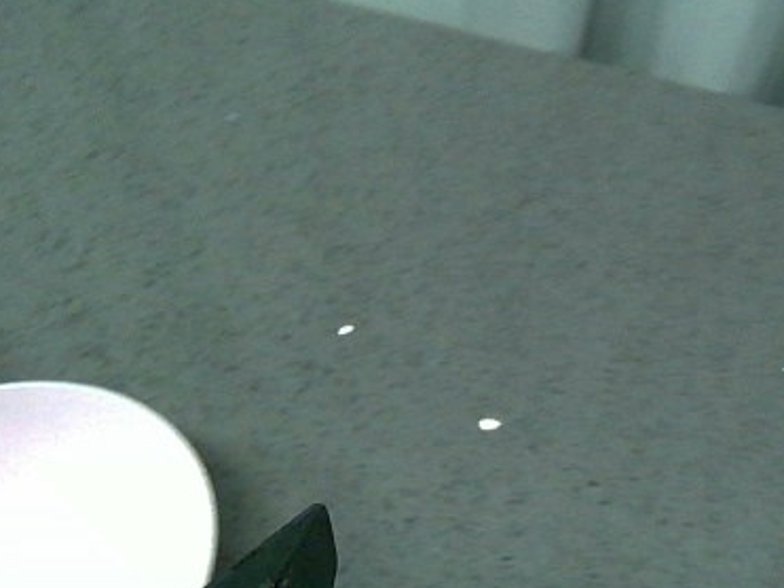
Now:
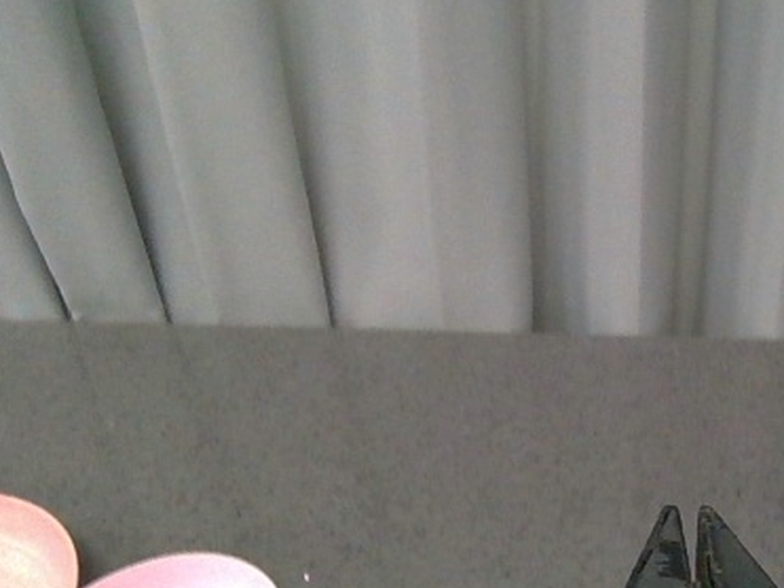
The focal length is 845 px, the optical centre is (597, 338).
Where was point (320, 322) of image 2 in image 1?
out of view
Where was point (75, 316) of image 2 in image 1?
out of view
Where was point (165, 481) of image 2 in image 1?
[36, 204]
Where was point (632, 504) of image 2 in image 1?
[709, 361]
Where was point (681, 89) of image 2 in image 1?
out of view
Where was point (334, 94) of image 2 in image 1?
out of view
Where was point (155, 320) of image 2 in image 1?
out of view
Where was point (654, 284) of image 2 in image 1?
[763, 26]
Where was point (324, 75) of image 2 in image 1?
out of view
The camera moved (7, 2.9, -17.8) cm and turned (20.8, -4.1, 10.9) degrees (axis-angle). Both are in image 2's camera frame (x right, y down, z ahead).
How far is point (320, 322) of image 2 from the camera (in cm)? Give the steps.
Same point in image 1: out of view, so can't triangulate
Estimated depth ≈ 72.5 cm
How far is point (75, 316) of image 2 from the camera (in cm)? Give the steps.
Same point in image 1: out of view, so can't triangulate
Estimated depth ≈ 72.5 cm
